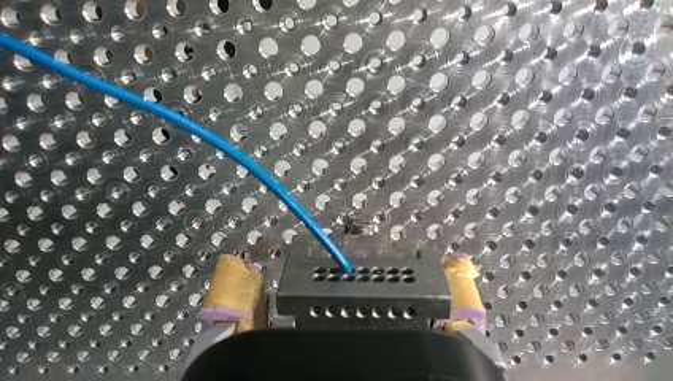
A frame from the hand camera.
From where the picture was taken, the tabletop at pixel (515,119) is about 23.9 cm away.
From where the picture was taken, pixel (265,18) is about 22.4 cm away.
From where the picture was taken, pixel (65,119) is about 24.7 cm away.
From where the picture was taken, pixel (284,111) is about 24.1 cm away.
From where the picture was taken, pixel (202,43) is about 22.9 cm away.
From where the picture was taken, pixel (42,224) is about 27.0 cm away.
